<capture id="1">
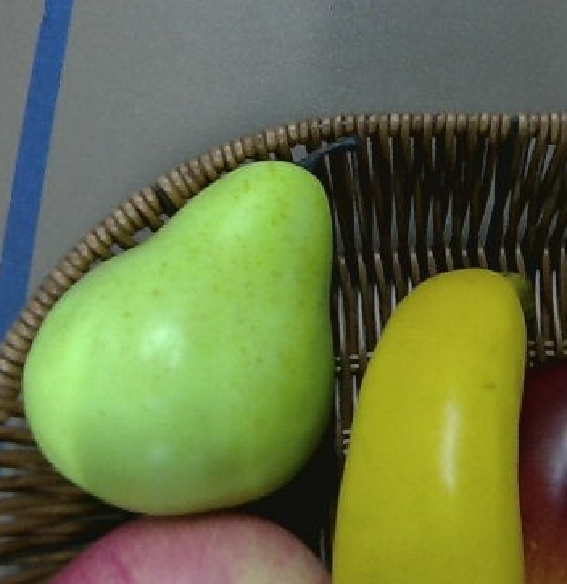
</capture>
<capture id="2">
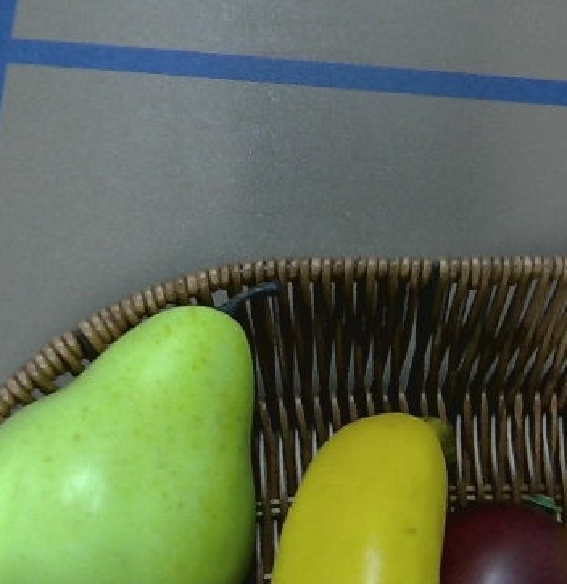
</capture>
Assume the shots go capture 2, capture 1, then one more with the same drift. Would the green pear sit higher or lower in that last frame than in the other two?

higher

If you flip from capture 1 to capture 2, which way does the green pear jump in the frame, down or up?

down

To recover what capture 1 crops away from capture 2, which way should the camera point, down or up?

up

